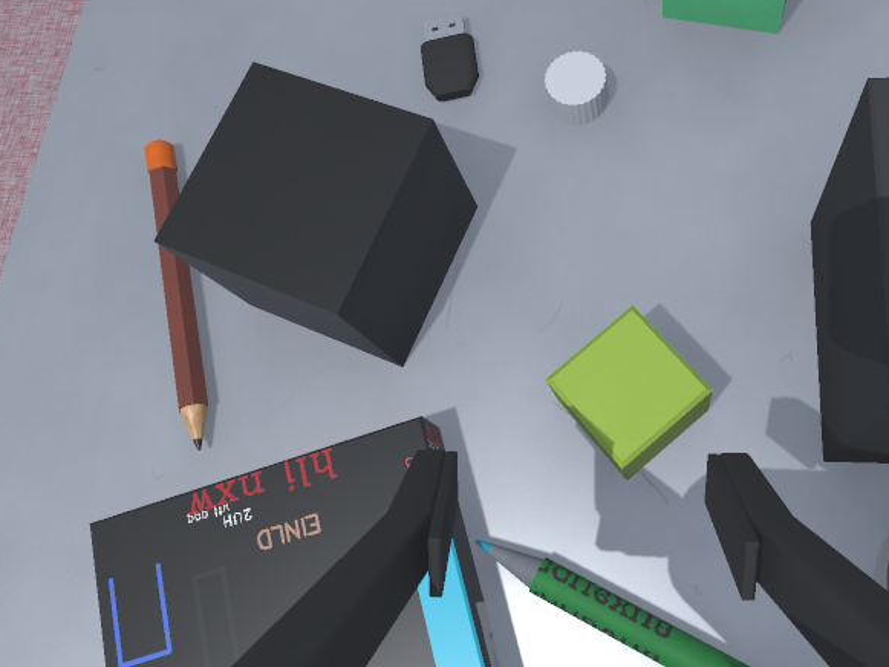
Measured along the approach axis, the fingertips are short of the cap at column 577, row 87 by 0.137 metres.
The arm brings its fingertips to the pencil at column 178, row 297 by translating the gripper 0.124 metres left, 0.000 metres up and 0.121 metres forward.
The horizontal offset in the image from the tool tip to the box at column 268, row 554 is 0.081 metres left.
In image space, the end effector points at the block at column 325, row 211 after moving up.
